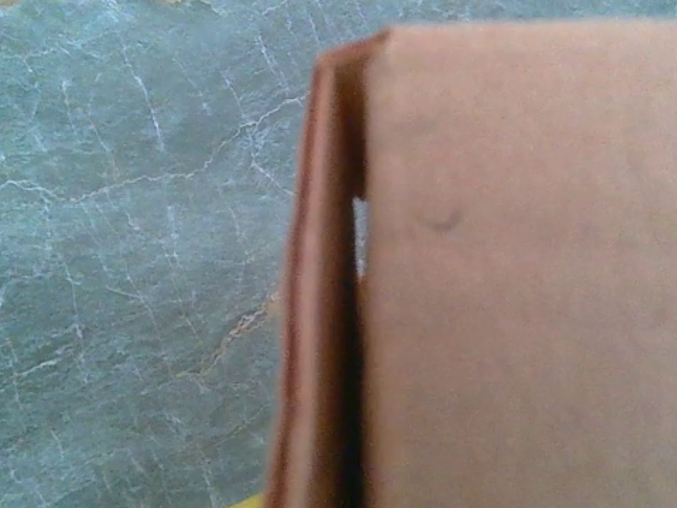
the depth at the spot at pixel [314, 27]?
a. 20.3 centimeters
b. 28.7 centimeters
a.

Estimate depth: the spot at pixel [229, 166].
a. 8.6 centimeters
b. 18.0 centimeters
b.

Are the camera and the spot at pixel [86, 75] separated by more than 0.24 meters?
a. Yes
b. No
b.

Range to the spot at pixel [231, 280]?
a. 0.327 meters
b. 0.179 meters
b.

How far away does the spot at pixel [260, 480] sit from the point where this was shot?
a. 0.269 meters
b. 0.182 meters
b.

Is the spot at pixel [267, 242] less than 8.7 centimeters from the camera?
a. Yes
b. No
b.

